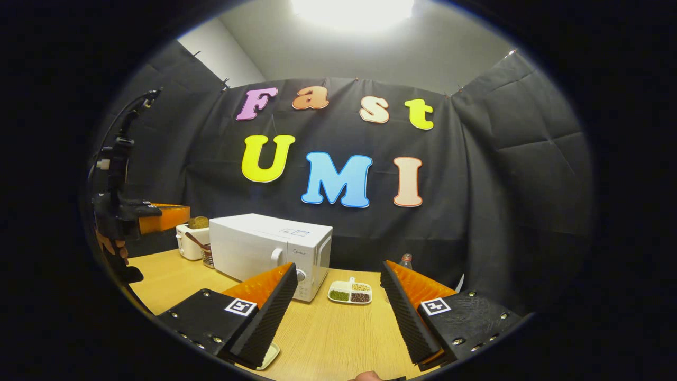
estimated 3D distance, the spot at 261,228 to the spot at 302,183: 41.0 centimeters
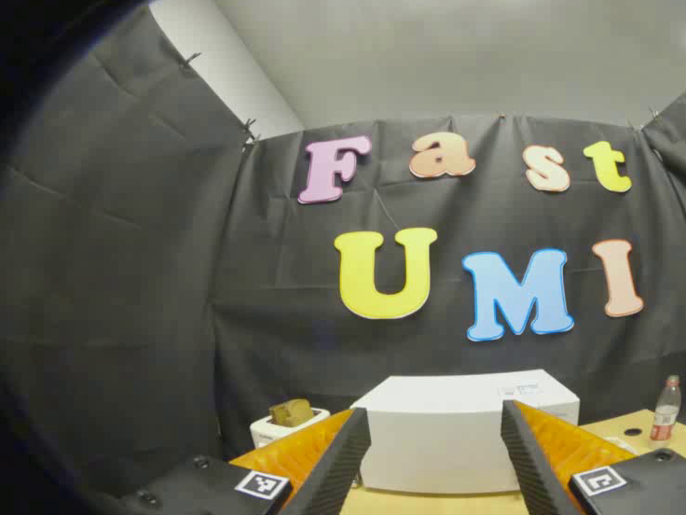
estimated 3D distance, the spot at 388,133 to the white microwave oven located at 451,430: 125.0 centimeters
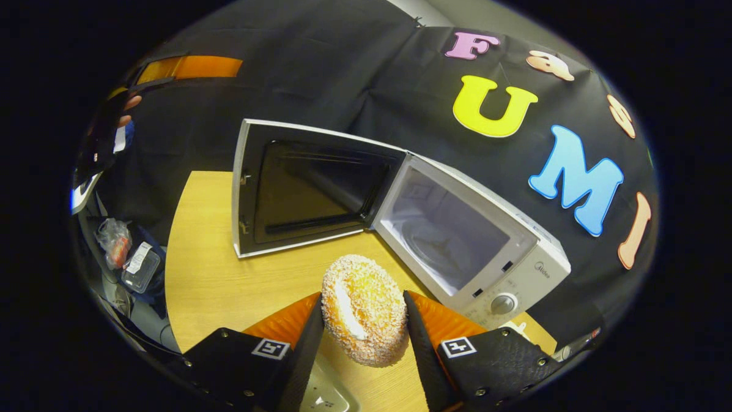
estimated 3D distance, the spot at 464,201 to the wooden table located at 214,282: 42.5 centimeters
